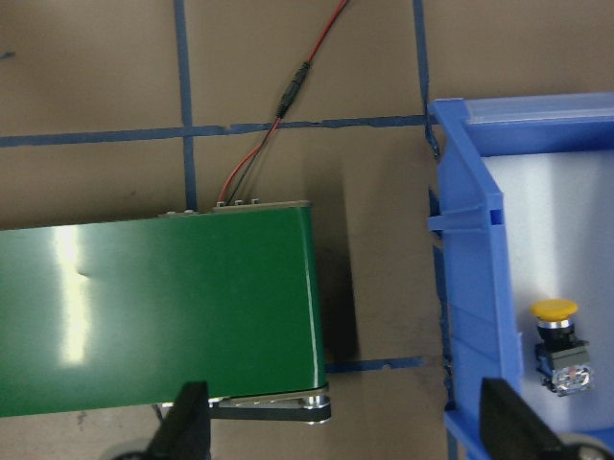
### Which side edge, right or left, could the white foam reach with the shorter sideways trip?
Right

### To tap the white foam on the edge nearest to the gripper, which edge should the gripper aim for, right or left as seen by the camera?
Left

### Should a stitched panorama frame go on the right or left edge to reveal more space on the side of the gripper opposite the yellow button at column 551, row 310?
Left

